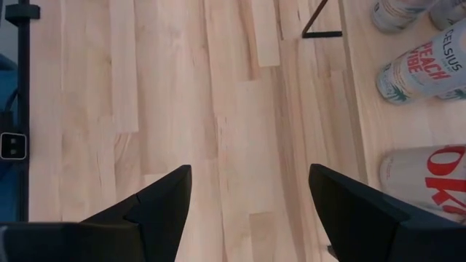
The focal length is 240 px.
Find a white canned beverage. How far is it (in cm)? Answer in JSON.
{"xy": [424, 73], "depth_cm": 22.9}
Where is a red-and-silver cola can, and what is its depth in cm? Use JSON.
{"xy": [423, 171], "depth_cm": 22.1}
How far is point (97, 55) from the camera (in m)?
0.45
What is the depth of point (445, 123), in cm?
29.9
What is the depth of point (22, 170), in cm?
41.2
